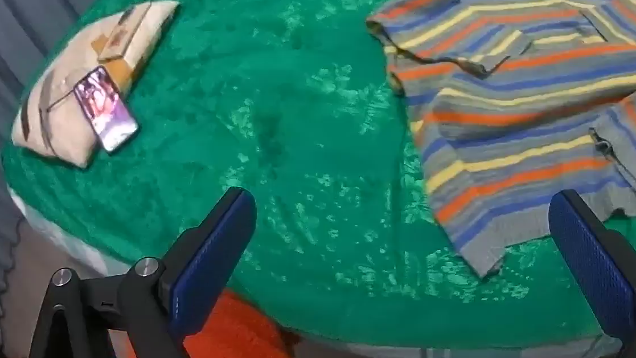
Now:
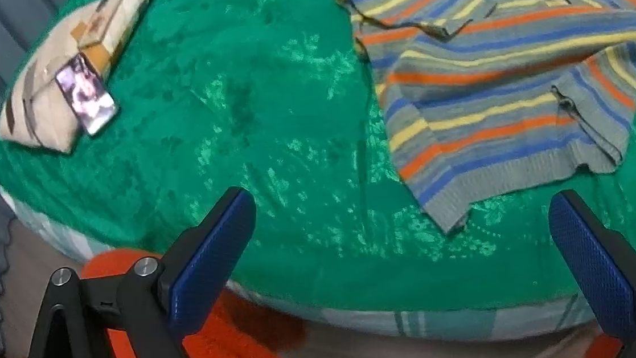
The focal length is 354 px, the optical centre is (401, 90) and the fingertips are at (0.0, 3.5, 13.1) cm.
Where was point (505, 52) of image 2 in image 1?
[543, 92]
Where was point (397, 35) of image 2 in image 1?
[433, 71]
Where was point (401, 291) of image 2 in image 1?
[429, 329]
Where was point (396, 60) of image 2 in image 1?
[433, 98]
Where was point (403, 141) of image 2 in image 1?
[441, 183]
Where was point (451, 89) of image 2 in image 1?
[489, 130]
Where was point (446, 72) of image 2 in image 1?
[484, 111]
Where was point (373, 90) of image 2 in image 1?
[408, 127]
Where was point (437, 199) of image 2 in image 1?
[473, 243]
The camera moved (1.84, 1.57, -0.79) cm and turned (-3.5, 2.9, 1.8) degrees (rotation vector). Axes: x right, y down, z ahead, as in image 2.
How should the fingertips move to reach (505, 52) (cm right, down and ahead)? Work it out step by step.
Same point in image 1: (543, 92)
Lens distortion: too large to triangulate
Estimated depth ≈ 35.5 cm
Right of the camera ≈ 10.8 cm
Down from the camera ≈ -4.0 cm
Offset = (right, down, depth) − fingertips = (10.8, -4.0, 35.5) − (0.0, 3.5, 13.1) = (10.8, -7.5, 22.4) cm
Would the fingertips close on that exact spot? no
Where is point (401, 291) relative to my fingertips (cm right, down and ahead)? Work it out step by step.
Same point in image 1: (429, 329)
Lens distortion: too large to triangulate
Estimated depth ≈ 26.8 cm
Right of the camera ≈ 0.0 cm
Down from the camera ≈ 17.1 cm
Offset = (right, down, depth) − fingertips = (0.0, 17.1, 26.8) − (0.0, 3.5, 13.1) = (0.0, 13.6, 13.7) cm
Would the fingertips close on that exact spot? no
